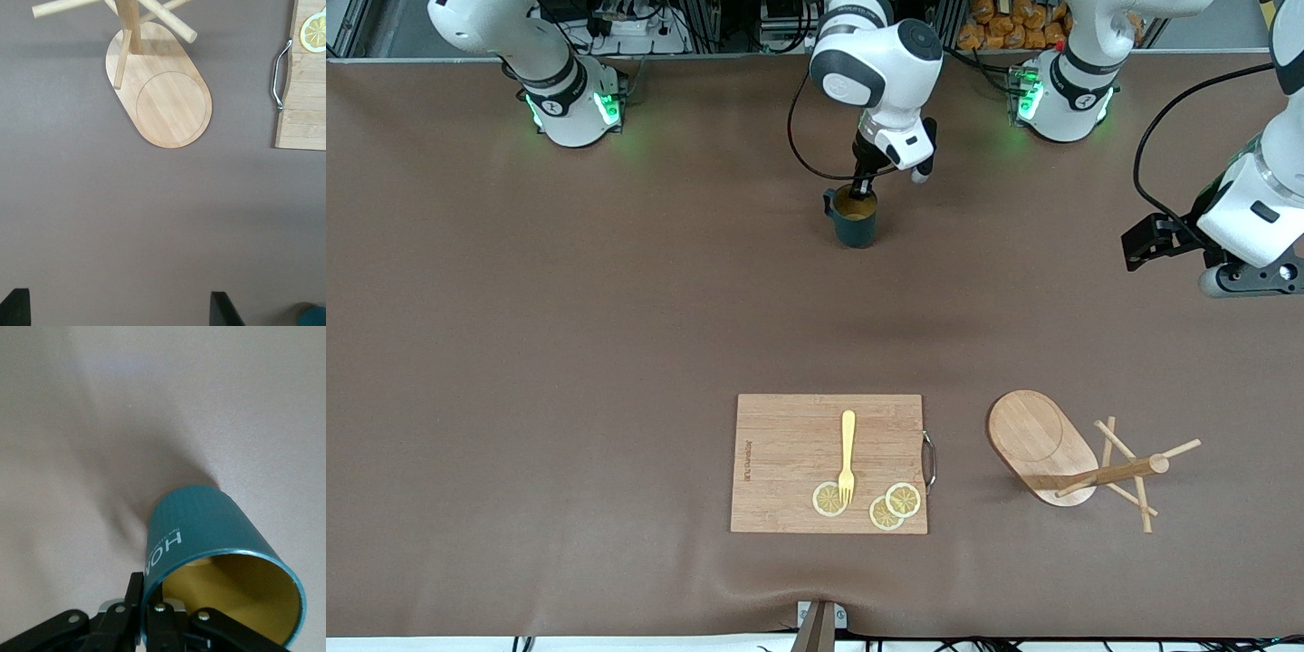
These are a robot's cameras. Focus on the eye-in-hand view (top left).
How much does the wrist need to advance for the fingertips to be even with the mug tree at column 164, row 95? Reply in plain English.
The remaining forward travel before the fingers are even with the mug tree at column 164, row 95 is 14.7 in.
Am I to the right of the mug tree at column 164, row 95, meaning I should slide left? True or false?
False
